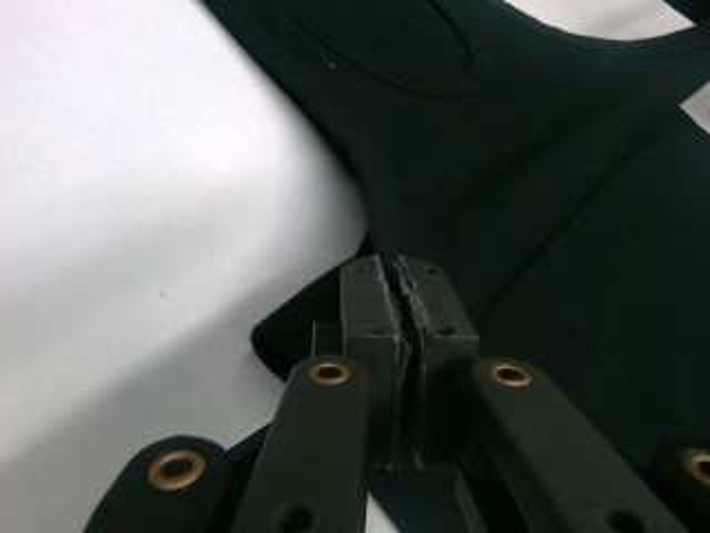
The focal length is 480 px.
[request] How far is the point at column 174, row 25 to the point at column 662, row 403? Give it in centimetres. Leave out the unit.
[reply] 26.2
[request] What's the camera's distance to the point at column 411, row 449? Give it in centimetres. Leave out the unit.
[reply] 8.3
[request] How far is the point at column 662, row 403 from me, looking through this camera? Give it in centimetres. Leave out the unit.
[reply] 19.8
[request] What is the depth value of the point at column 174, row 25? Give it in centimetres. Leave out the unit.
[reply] 21.0
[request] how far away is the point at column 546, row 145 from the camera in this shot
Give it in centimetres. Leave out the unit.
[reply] 25.7
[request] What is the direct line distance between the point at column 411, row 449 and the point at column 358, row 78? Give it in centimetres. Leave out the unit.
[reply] 19.8
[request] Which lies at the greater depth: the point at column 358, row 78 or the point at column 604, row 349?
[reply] point at column 358, row 78
